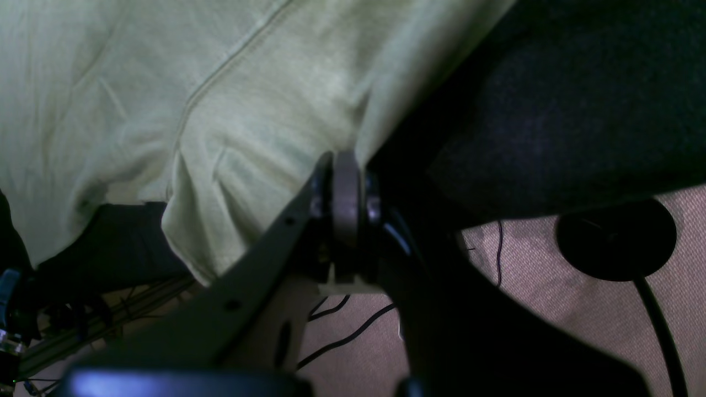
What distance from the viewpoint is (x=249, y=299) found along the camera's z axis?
0.06 meters

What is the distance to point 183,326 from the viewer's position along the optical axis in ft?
0.17

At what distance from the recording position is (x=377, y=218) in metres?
0.09

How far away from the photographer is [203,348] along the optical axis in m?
0.05
